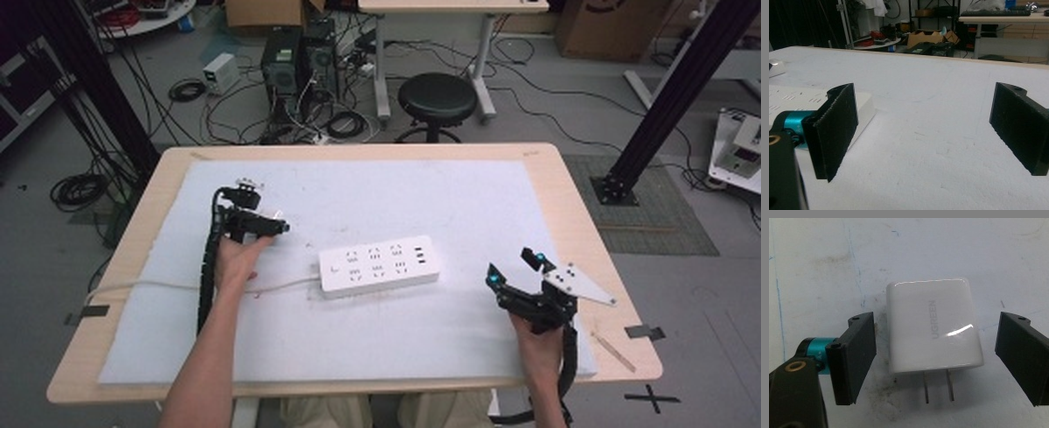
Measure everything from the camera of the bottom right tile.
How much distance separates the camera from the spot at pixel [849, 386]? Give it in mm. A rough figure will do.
~72 mm
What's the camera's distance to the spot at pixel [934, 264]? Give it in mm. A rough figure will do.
~139 mm
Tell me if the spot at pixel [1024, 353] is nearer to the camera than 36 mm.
no
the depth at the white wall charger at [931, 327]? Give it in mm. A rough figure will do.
~93 mm
